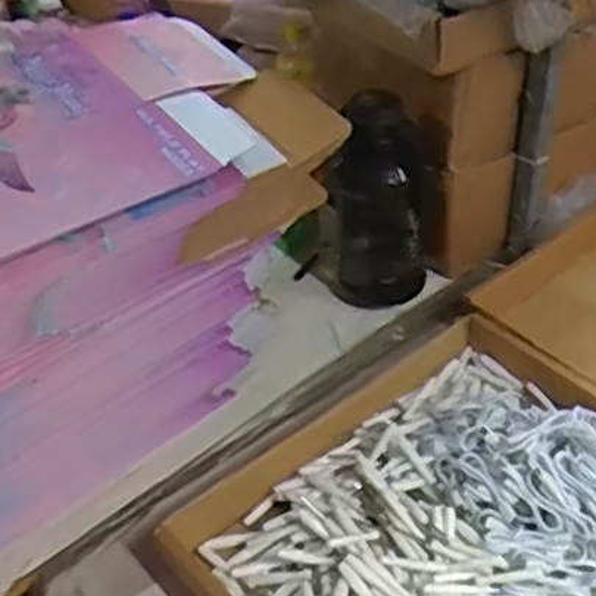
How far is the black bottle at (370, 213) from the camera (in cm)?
91.0
